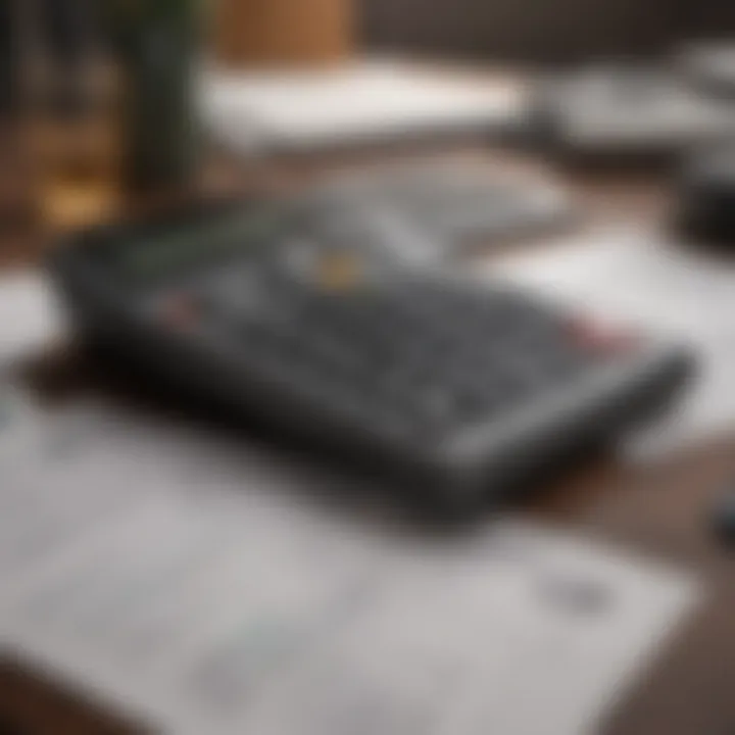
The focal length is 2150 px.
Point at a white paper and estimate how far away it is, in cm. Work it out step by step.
Position in the image: (348, 104)
Edges: (204, 110), (523, 101)
Apparent span = √((523 − 204)² + (110 − 101)²) = 319 px
True span ≈ 22.0 cm
Distance from the camera = focal length × true span / apparent span = 2150 × 22.0 / 319 = 148.3 cm
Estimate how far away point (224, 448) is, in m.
0.899
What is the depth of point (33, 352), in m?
0.988
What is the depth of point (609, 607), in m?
0.802
